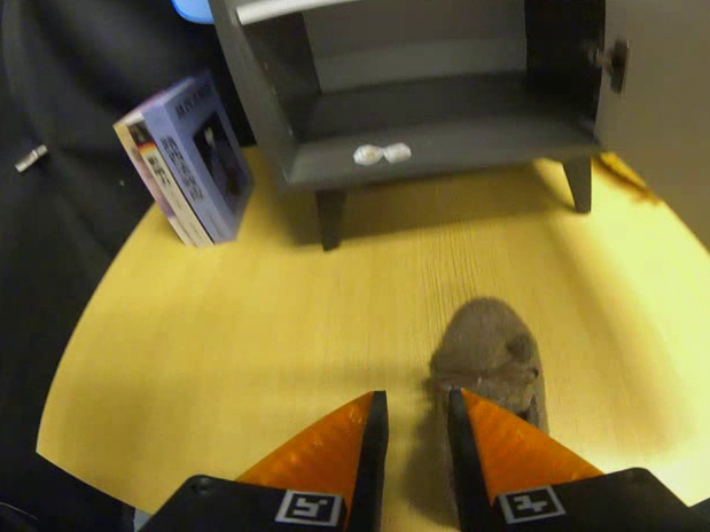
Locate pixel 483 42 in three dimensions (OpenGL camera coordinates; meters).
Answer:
(0.194, 0.418, -0.484)

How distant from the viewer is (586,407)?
257 millimetres

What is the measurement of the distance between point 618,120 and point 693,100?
0.112 meters

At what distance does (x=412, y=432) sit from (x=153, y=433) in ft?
0.936

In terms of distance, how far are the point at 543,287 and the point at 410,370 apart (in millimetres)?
171

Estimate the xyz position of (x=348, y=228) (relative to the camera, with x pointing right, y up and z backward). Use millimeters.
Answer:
(-10, 56, -498)

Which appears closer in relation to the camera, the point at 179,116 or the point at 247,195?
the point at 179,116

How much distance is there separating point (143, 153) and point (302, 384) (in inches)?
14.88

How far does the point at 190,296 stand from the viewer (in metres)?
0.473

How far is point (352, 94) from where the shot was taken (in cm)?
54.6

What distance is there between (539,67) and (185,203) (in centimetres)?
57.6

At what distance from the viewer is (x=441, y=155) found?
35.8cm

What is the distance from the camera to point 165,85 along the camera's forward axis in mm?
638

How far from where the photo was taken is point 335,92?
567 mm

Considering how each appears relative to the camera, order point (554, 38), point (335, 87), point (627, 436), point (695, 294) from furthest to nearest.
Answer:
point (335, 87) > point (554, 38) > point (695, 294) > point (627, 436)

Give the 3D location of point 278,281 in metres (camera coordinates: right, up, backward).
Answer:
(-0.096, -0.022, -0.460)

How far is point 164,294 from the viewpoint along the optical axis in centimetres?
48.9

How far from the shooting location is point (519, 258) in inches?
15.53

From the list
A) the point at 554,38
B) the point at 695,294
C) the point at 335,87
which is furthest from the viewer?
the point at 335,87

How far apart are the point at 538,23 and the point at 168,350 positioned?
0.718m

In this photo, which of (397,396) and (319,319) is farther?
(319,319)

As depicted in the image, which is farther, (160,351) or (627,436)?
(160,351)

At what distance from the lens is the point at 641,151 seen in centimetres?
24.9
